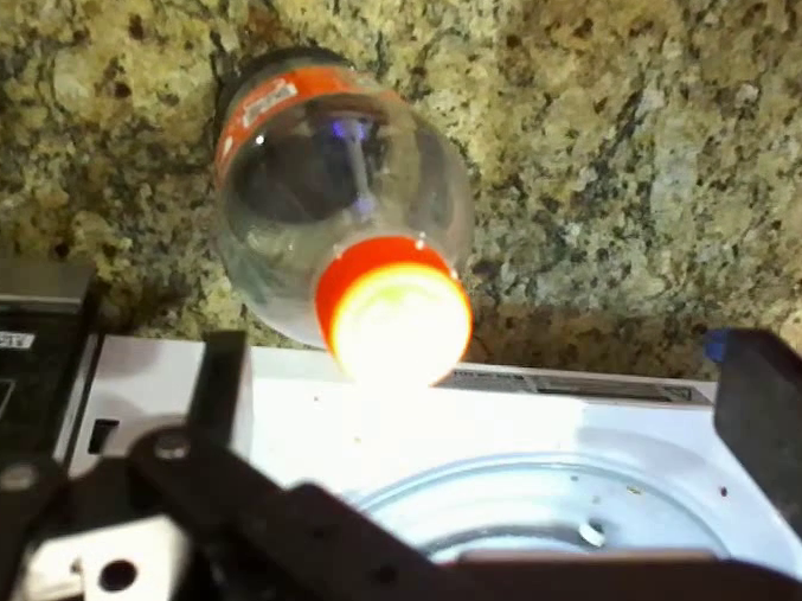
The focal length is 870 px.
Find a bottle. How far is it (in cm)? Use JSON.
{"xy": [342, 172], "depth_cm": 21.3}
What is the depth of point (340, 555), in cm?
8.7
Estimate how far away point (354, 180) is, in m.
0.21
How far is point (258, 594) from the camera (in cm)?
9.3
